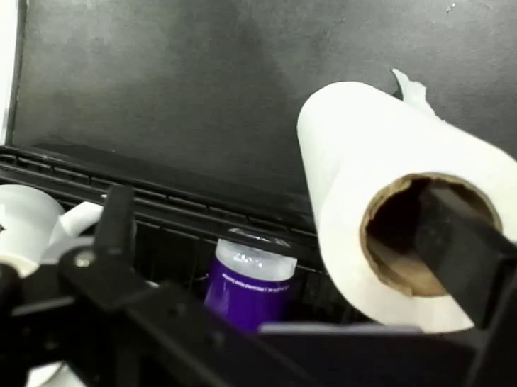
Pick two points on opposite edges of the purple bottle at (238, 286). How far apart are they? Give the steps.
Actual size ~ 4.7 cm
Edges: (209, 279), (288, 299)
Size in pixels = sqrt((288 - 209)**2 + (299 - 279)**2) = 81 px
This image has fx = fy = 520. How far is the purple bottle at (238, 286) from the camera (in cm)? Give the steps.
Distance = focal length * actual size / size in pixels = 520 * 4.7 / 81 = 30.2 cm
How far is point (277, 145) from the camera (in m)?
0.37
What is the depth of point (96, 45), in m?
0.38
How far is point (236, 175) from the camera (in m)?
0.38
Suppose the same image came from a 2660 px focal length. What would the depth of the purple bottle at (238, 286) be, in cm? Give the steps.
Distance = focal length * actual size / size in pixels = 2660 * 4.7 / 81 = 154.3 cm
